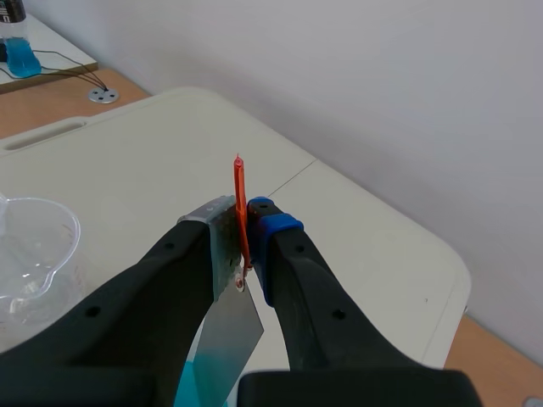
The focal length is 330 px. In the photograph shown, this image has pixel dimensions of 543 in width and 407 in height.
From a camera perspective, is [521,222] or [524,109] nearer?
[524,109]

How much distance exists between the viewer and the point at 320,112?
63.9cm

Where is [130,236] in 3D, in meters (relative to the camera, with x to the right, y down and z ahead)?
(-0.160, 0.038, 0.361)

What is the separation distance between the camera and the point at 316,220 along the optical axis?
1.424ft

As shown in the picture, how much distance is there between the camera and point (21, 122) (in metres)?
0.740

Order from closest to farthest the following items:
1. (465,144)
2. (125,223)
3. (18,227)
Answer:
(18,227) → (125,223) → (465,144)

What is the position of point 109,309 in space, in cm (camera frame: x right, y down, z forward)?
(-3.3, 2.1, 6.4)

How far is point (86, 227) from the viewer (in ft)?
1.170

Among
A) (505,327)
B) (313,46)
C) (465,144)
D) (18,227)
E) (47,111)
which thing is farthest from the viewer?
(47,111)

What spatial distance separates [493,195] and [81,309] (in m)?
0.603

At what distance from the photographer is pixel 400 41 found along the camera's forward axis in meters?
0.496

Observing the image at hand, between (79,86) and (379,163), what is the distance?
79.2 cm

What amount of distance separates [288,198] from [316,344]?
39.1 cm

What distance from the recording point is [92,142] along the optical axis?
0.439 m

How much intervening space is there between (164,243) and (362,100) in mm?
553

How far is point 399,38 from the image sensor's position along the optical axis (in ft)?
1.622

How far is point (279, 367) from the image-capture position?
30.5 centimetres

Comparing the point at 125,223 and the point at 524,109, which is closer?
the point at 125,223

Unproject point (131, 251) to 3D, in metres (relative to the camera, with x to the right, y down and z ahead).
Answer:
(-0.152, 0.053, 0.348)

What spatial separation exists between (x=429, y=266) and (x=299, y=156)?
0.242m

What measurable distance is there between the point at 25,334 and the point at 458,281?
0.463m

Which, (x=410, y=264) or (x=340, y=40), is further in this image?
(x=340, y=40)

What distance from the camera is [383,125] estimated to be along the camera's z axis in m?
0.577
